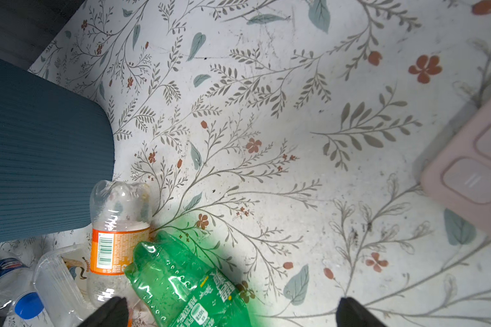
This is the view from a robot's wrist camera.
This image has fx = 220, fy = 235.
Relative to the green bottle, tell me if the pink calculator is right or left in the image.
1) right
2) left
1
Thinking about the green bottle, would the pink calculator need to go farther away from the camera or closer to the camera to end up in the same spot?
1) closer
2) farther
2
